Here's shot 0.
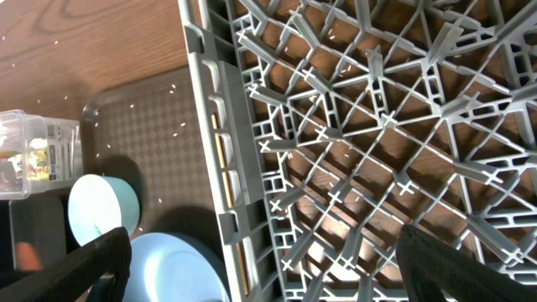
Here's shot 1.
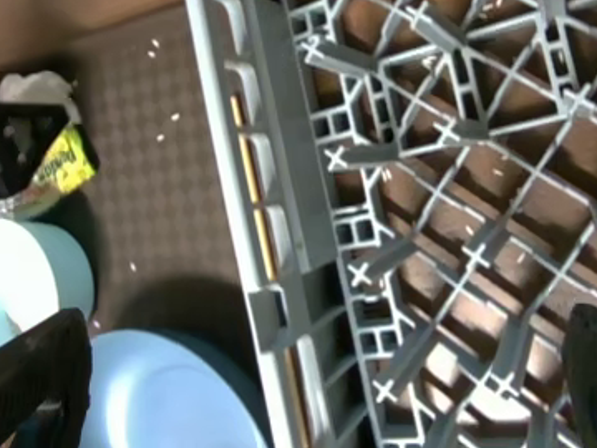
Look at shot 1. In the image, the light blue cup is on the left.
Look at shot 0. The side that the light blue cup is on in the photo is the left.
